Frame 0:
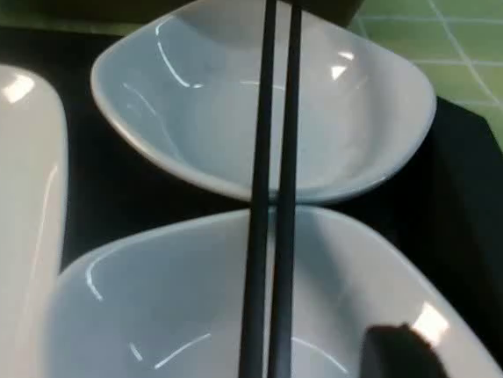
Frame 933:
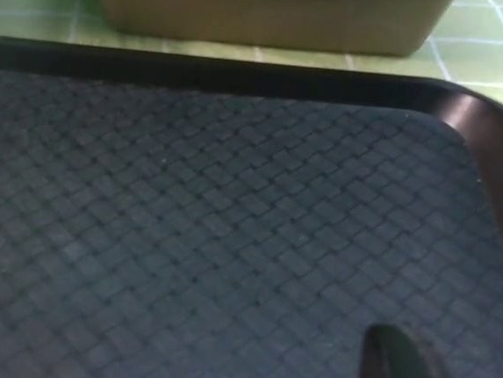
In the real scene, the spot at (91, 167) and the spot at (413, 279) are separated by 0.133 m, point to point.
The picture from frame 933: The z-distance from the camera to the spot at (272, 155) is 0.340 m.
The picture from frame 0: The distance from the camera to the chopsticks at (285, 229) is 0.267 m.
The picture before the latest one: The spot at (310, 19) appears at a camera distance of 0.369 m.
